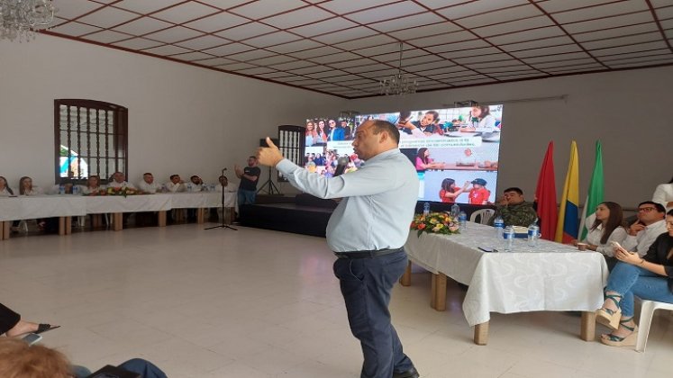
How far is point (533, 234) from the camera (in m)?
3.520
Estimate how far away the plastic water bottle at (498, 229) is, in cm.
393.9
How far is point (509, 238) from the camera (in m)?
3.500
